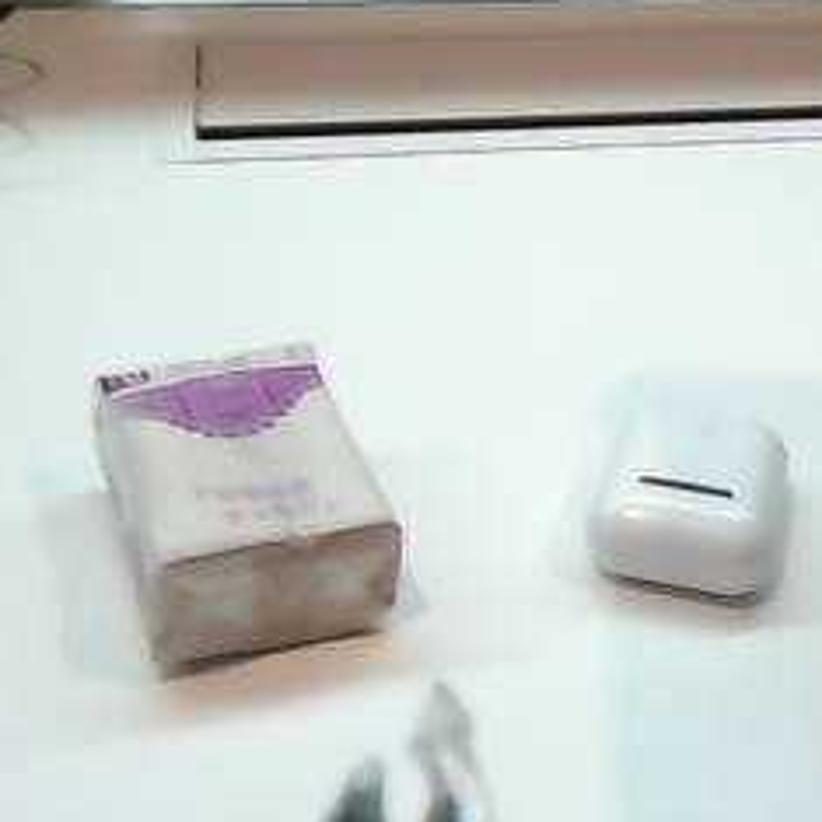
Checking: how far is the purple label at (243, 501) from my camera right now in cm? A rough figure will do. Just the number. Answer: 33
Tell me if the small glossy white oval case at (690, 494) would slide into a 2 cm opening without touching the sides. Reply YES or NO. Answer: NO
depth of the small glossy white oval case at (690, 494)
Use cm. A rough figure will do. Just the number. Answer: 35
